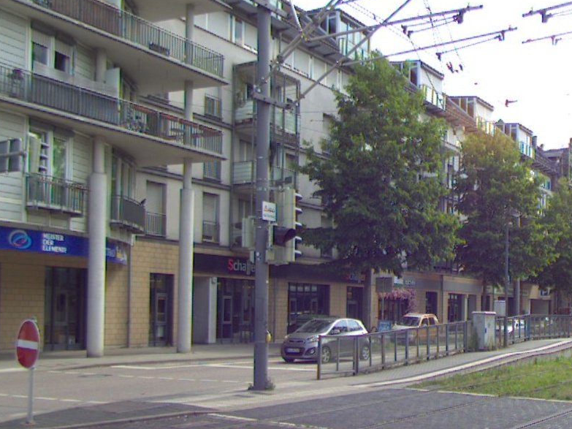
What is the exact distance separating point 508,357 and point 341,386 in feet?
21.8

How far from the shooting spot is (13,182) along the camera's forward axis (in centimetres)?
2271

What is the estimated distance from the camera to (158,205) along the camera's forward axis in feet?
106

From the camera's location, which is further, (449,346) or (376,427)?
(449,346)

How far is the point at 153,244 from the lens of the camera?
103 ft

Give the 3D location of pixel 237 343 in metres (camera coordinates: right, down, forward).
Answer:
(-2.12, 5.55, 32.60)

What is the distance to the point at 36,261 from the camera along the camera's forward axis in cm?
2733

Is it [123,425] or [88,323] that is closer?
[123,425]

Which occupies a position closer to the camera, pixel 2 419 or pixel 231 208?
pixel 2 419

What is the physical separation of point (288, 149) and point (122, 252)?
12032 mm

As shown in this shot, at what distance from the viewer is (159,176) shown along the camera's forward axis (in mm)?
32028

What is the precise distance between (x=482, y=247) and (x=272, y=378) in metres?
34.2

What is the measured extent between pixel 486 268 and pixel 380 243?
17.6 meters

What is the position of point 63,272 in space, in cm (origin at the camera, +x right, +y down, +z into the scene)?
(-813, 217, 2861)

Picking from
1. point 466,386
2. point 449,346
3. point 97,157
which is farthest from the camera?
point 97,157

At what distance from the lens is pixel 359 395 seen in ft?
40.7

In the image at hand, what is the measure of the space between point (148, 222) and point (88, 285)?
7.54 m

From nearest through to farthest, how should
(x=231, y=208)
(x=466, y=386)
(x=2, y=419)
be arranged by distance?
(x=2, y=419)
(x=466, y=386)
(x=231, y=208)

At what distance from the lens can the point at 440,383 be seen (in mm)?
14346

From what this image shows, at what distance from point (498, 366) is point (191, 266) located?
17.9m

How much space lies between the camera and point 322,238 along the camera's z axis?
33299 millimetres

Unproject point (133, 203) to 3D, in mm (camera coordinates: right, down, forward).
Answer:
(-5387, -310, 27712)

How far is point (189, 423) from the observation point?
991cm
